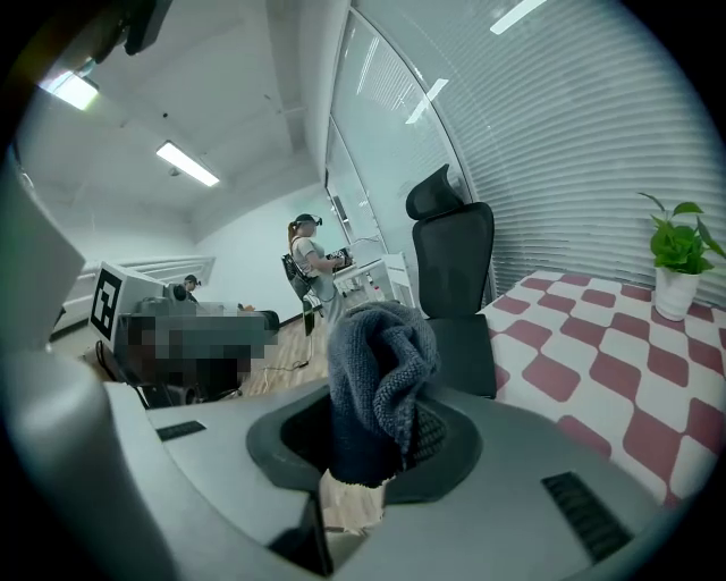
Q: Find the depth of the cloth @ (381,380). Reply in plain English.
A: Approximately 3.0 inches.
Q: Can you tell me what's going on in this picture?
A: A fisheye view of an office-like room shows a gripper with a bunched grey-blue knitted cloth, a black office chair, a table with a potted plant, and people in the background.
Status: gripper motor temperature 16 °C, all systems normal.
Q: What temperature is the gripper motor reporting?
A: The gripper motor is reporting 16 °C.
Q: Please compute the straight-line distance between the spot at (471,294) and the cloth @ (381,380). Reply in plain English.
A: Roughly 24.9 inches.
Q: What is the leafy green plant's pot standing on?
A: The table with the checkered cover
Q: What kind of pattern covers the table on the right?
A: It has a checkered pattern of dark red and white rounded squares.
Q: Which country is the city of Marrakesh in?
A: Marrakesh is in Morocco.
Q: Along the viewing direction, how far away is the spot at (211,241)? Reply in plain English.
A: The spot at (211,241) sits about 111.5 inches away.
Q: What's the camera's distance to the spot at (471,294)? Reply in plain English.
A: The spot at (471,294) sits about 22.7 inches away.
